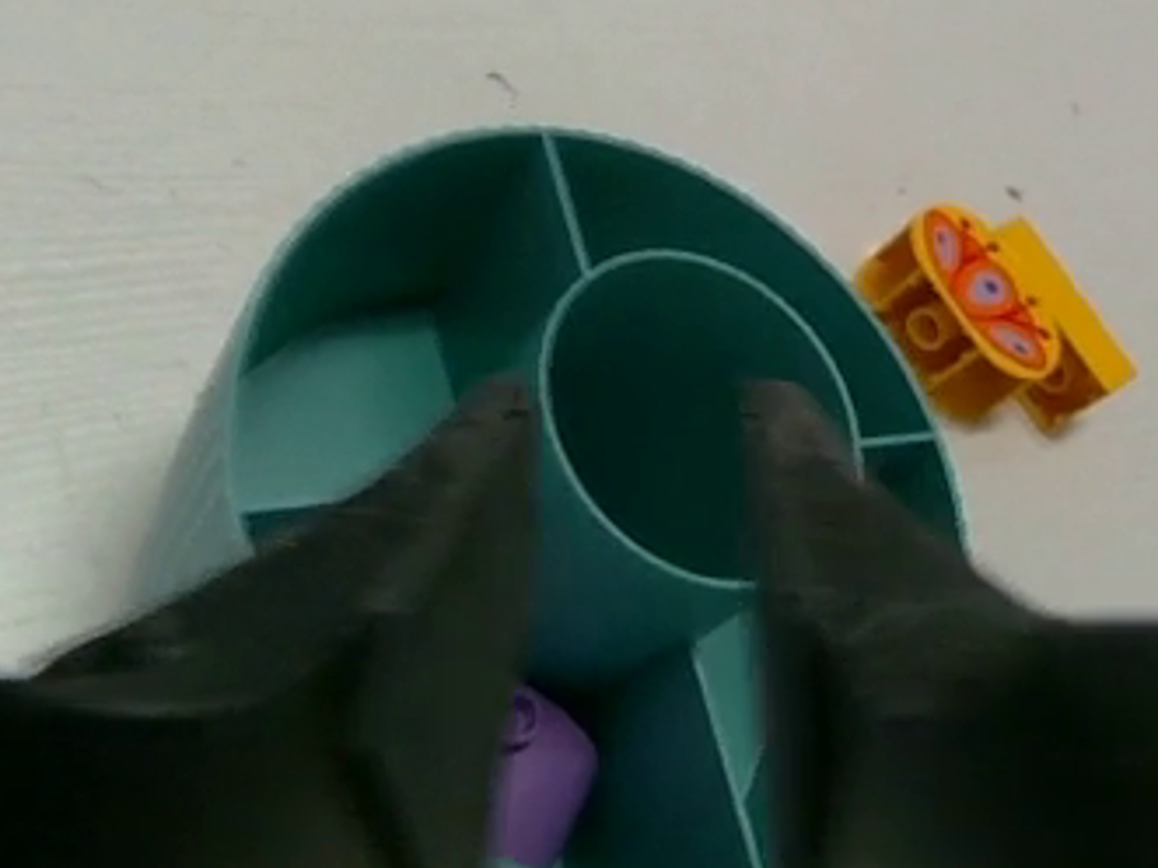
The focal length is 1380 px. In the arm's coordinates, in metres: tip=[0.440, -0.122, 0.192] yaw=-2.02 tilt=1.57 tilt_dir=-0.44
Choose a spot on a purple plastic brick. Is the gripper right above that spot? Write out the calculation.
Purple plastic brick: at (551, 757)
Spot straight below the gripper: (225, 836)
Gap right in the image ≈ 0.039 m
Gap up in the image ≈ 0.002 m
Image right, in the arm's axes = (cos(yaw), sin(yaw)) = (cos(-2.02), sin(-2.02)) = (-0.434, -0.901)
Image up, in the arm's axes = (-sin(yaw), cos(yaw)) = (0.901, -0.434)
Move = gap right · image right + gap up · image up = 0.039 · (-0.434, -0.901) + 0.002 · (0.901, -0.434) = (-0.015, -0.036) m
New position = tip + move = (0.440, -0.122) + (-0.015, -0.036) = (0.425, -0.158) m
Distance to move = √((-0.015)² + (-0.036)²) = 0.039 m
Lined up (within 0.02 m)? 0.039 ≥ 0.02, so no
